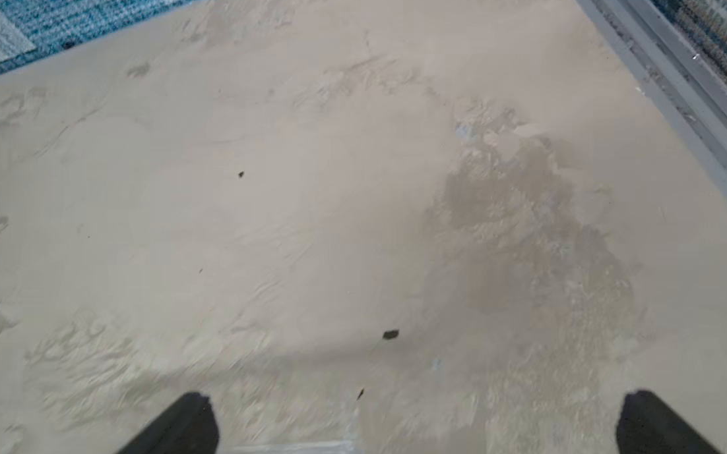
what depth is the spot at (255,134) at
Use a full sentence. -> The spot at (255,134) sits 14.0 inches from the camera.
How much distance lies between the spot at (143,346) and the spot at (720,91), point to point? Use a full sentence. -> The distance from the spot at (143,346) to the spot at (720,91) is 16.5 inches.
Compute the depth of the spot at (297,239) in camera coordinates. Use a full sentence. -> The spot at (297,239) has a depth from the camera of 11.9 inches.
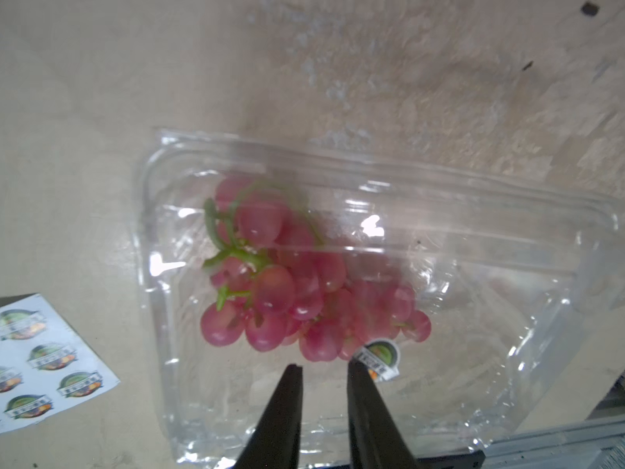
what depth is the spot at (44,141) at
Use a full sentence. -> The spot at (44,141) sits 4.7 inches from the camera.
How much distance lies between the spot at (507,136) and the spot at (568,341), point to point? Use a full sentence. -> The distance from the spot at (507,136) to the spot at (568,341) is 8.1 inches.
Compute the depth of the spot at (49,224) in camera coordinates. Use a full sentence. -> The spot at (49,224) has a depth from the camera of 5.4 inches.
